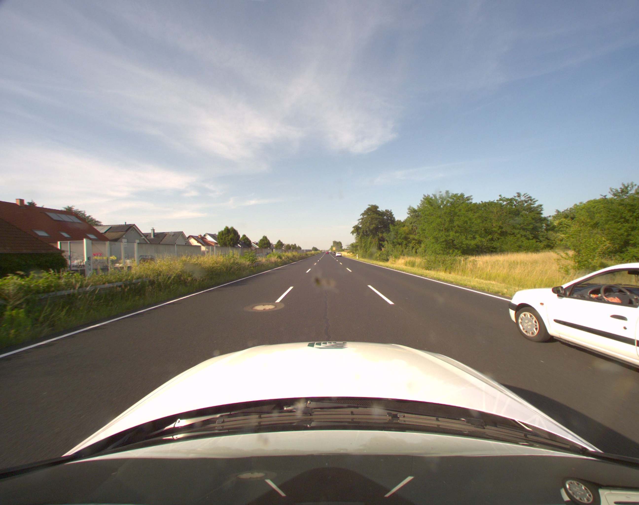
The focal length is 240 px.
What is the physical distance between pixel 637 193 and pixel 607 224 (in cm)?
267

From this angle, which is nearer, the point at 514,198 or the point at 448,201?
the point at 448,201

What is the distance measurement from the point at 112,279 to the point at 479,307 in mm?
10777

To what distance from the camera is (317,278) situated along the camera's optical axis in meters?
14.2

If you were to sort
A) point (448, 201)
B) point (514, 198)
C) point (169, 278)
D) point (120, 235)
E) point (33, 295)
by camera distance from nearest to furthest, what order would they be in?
point (33, 295) → point (169, 278) → point (448, 201) → point (120, 235) → point (514, 198)

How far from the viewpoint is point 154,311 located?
6608mm

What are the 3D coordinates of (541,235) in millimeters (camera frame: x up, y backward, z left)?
(2916, -46132, -41933)

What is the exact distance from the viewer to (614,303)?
290 cm

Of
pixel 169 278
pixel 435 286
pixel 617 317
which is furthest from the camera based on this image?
pixel 435 286

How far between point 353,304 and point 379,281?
5.45 m

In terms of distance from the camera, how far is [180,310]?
6.59m

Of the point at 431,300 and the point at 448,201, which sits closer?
the point at 431,300

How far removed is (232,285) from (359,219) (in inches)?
1684

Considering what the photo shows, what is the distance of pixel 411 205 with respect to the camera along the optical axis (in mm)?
49284

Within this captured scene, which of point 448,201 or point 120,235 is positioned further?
point 120,235

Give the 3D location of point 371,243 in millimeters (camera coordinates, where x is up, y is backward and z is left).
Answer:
(1696, -54020, -10669)

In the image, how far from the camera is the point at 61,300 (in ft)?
19.3

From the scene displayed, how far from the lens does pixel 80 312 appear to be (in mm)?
5725

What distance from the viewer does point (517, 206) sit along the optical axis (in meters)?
47.0

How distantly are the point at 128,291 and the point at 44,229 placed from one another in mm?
36549

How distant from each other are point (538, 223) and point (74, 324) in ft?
202

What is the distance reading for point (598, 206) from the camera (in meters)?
20.3

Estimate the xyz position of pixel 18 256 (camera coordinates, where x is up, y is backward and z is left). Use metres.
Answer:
(-0.45, -19.15, 24.50)
